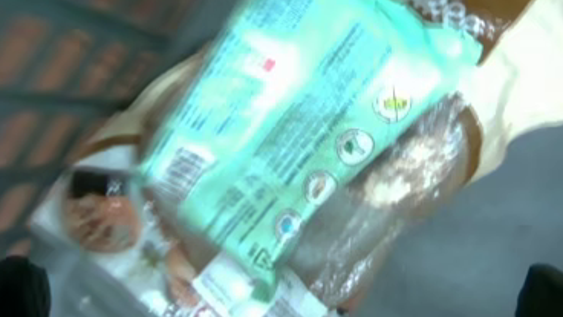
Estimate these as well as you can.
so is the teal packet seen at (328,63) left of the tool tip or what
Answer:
nope
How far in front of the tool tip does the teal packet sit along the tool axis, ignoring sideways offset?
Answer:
Looks like 0.08 m.
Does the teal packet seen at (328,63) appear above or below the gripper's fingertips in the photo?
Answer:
The teal packet seen at (328,63) appears above the gripper's fingertips in the photo.
